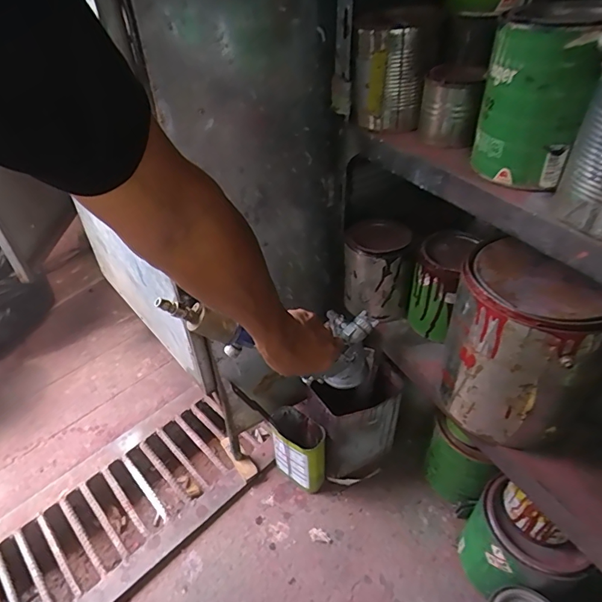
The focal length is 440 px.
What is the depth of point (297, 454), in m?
0.870
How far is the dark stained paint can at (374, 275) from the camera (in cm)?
68.0
